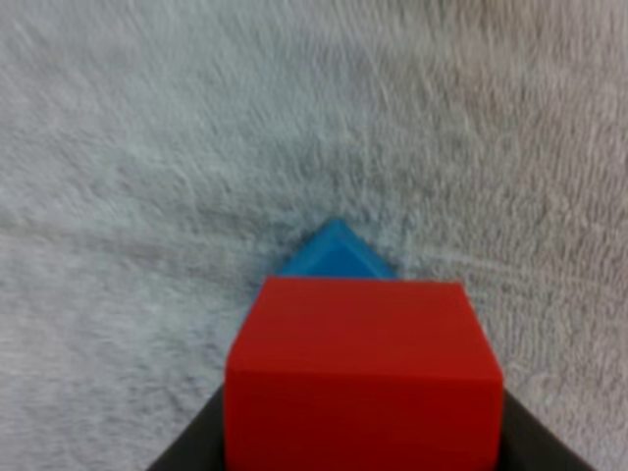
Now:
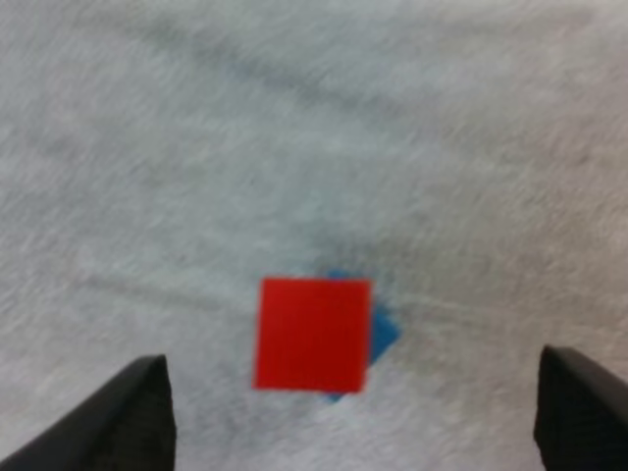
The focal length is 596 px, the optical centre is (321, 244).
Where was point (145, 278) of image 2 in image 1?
[42, 210]
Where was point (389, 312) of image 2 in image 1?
[403, 271]
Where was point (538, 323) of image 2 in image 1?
[597, 291]
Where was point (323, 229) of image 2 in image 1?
[312, 150]
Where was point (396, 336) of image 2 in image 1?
hidden
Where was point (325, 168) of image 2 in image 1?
[319, 55]
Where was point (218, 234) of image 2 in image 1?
[152, 149]
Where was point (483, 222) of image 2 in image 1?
[545, 151]
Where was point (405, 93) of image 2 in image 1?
out of view
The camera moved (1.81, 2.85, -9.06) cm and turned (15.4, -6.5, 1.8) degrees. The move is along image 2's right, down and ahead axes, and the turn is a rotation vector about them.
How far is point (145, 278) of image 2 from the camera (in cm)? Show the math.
In image 1: (42, 210)
Lens distortion: small
Corrected for the turn = (42, 210) rotated by (-15.4, 6.5, -1.8) degrees = (117, 378)
Parallax in y = 378 - 278 = 100 px
Pixels from centre = 378 - 244 = 134 px
Depth = (focal length * move down - pixels from centre * move ahead) / parallax = (596 * 2.85 - 134 * (-9.06)) / 100 = (1698.6 - (-1214.04)) / 100 = 2912.64 / 100 = 29.1 cm
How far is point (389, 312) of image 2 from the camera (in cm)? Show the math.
In image 1: (403, 271)
Lens distortion: small
Corrected for the turn = (403, 271) rotated by (-15.4, 6.5, -1.8) degrees = (483, 436)
Parallax in y = 436 - 312 = 124 px
Pixels from centre = 436 - 244 = 192 px
Depth = (focal length * move down - pixels from centre * move ahead) / parallax = (596 * 2.85 - 192 * (-9.06)) / 124 = (1698.6 - (-1739.52)) / 124 = 3438.12 / 124 = 27.7 cm
